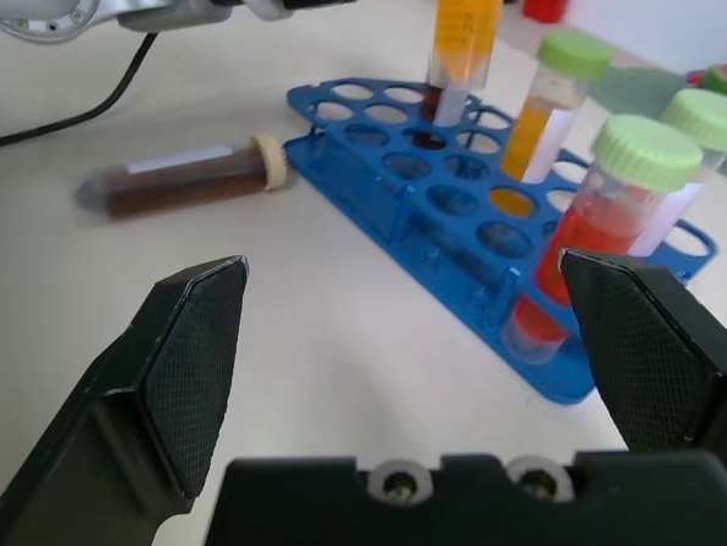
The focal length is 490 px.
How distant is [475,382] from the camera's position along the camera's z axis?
9.02 inches

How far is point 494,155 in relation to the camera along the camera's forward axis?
0.970 feet

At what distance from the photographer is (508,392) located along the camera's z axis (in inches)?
8.99

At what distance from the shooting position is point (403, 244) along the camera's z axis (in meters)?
0.279

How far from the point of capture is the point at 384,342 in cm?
23.6

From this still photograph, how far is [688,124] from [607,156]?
2.50 inches

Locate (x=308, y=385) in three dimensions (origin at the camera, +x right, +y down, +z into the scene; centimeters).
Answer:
(-2.4, 4.9, 21.2)

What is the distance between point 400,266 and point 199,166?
0.412 ft

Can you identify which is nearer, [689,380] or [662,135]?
[689,380]

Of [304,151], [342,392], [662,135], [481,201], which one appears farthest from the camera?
[304,151]

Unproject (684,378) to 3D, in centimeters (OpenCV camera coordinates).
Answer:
(4.3, 1.4, 6.5)

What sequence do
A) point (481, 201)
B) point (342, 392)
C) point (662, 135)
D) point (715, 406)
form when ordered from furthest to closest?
1. point (481, 201)
2. point (342, 392)
3. point (662, 135)
4. point (715, 406)

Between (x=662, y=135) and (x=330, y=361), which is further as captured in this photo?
(x=330, y=361)

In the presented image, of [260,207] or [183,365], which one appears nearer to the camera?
[183,365]

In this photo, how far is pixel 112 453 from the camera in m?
0.061

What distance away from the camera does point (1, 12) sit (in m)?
0.213

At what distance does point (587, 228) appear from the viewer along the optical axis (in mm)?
187

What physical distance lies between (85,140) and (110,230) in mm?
93

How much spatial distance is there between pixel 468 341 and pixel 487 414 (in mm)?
40

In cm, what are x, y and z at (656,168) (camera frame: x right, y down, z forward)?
(9.7, -3.4, 15.8)

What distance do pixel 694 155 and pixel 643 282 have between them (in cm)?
11.3

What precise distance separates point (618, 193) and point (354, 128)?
167 millimetres

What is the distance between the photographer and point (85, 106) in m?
0.338
